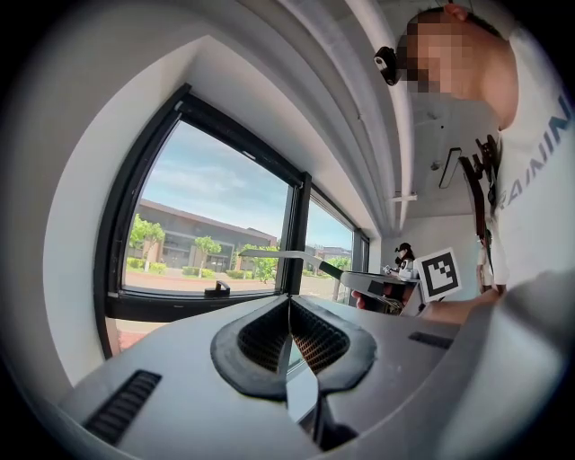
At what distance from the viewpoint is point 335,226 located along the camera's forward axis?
1.622 metres

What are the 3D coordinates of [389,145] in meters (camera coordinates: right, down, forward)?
(0.781, -0.658, 0.814)

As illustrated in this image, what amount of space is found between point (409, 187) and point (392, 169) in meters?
0.394

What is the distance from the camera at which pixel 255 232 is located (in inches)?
30.76

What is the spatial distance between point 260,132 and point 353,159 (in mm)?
833

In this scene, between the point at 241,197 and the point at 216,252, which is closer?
the point at 216,252

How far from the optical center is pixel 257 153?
0.653m

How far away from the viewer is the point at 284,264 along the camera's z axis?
84.0 cm

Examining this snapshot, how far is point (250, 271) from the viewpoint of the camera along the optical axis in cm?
74.0

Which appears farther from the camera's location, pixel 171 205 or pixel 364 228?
pixel 364 228

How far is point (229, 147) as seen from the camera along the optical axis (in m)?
0.641

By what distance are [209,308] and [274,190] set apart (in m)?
0.770

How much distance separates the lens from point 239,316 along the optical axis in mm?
72

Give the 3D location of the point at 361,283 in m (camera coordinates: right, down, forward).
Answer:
(0.120, 0.089, 0.200)

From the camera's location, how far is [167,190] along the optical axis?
0.449 m

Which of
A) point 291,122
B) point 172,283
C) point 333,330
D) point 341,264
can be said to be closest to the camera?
point 333,330

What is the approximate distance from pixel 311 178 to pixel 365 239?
2.175 m
